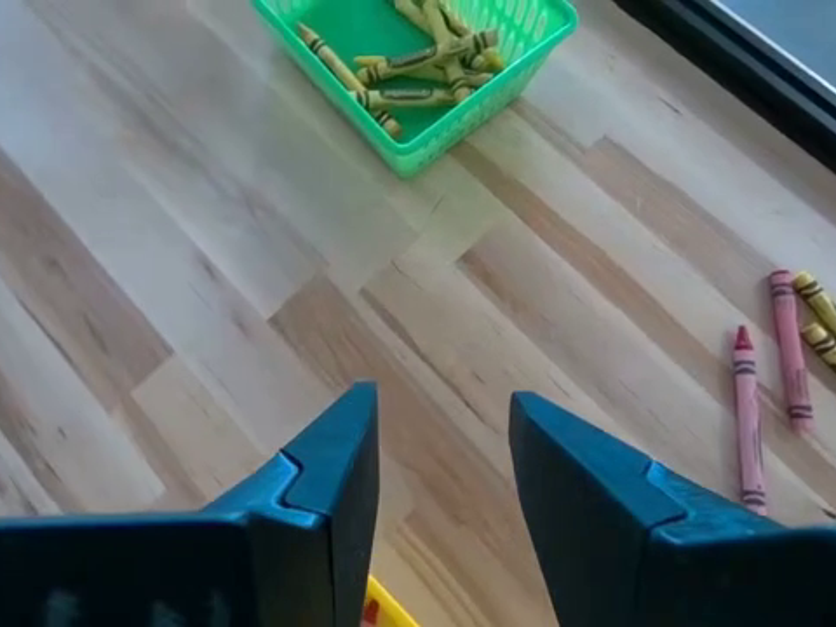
From the camera's view, if a tape measure were pulled out from the gripper to reach the reddish crayon near (749, 444), which way would it extend, right or left?
1. right 2. left
1
Suppose a camera move to centre the yellow crayon near (807, 288) is too small. Which side of centre will the yellow crayon near (807, 288) still be on, right or left?
1. left 2. right
2
